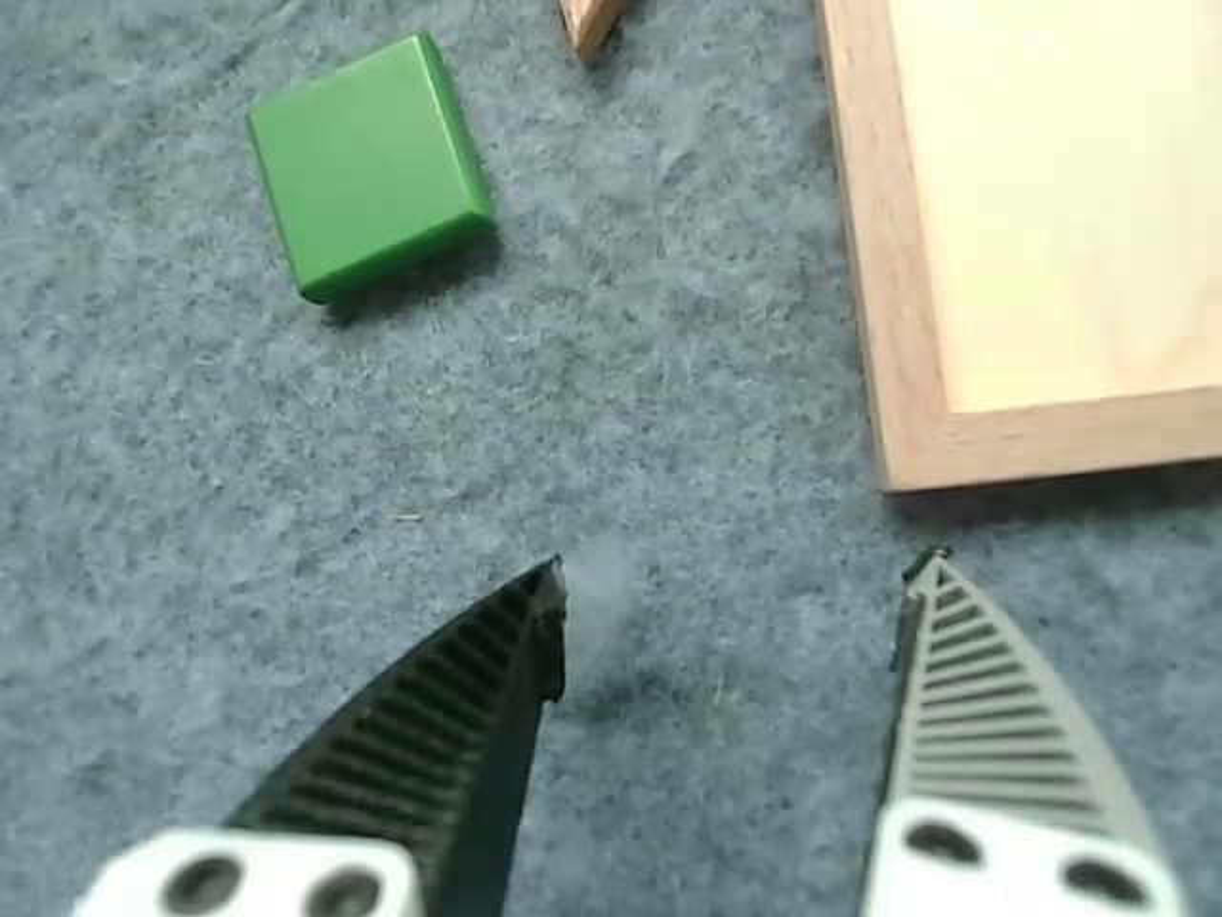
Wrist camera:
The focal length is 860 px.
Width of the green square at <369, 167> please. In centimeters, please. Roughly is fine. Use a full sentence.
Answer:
The estimated width of the green square at <369, 167> is 4 centimeters.
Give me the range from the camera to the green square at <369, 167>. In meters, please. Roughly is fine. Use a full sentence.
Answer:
The green square at <369, 167> has a depth from the camera of 0.14 meters.
